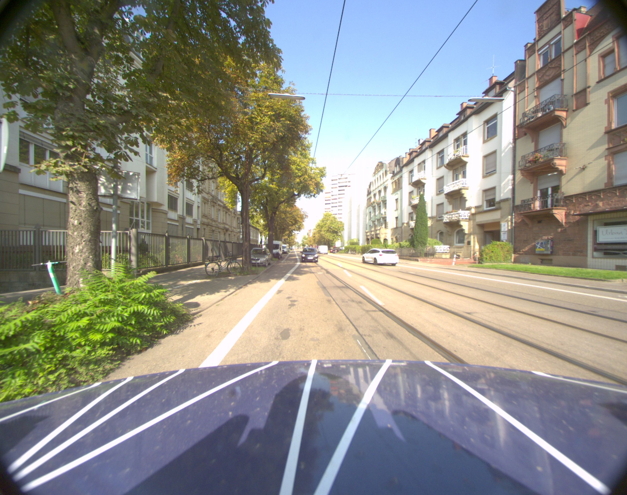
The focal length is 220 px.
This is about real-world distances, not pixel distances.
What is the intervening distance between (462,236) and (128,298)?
1180 inches

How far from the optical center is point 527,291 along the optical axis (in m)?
8.33

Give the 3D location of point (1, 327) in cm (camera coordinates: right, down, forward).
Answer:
(-359, 89, 253)

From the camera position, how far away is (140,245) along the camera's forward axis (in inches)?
398

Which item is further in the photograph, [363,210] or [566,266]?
[363,210]

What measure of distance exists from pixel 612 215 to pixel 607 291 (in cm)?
883

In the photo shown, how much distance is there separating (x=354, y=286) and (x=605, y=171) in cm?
1817

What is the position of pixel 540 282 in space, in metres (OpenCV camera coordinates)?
(11.05, 1.58, 10.76)

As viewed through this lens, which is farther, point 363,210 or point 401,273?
point 363,210

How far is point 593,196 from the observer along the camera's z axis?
14145mm

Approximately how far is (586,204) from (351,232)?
64.8 metres

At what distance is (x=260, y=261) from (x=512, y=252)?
21.2 metres

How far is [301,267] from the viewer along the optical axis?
692 inches

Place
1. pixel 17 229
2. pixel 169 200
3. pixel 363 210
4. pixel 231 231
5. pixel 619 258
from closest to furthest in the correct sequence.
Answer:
1. pixel 17 229
2. pixel 619 258
3. pixel 169 200
4. pixel 231 231
5. pixel 363 210

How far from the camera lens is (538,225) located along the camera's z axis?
56.8ft

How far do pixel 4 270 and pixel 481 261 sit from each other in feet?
95.0

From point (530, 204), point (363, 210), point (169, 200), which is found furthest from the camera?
point (363, 210)

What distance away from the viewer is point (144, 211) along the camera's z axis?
64.7ft

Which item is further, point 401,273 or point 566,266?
point 566,266

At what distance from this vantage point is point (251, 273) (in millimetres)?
12488

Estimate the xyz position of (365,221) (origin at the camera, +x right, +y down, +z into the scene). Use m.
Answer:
(14.98, -8.46, 64.76)

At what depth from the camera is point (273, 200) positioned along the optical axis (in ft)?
71.1

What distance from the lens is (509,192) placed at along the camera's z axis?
63.7ft
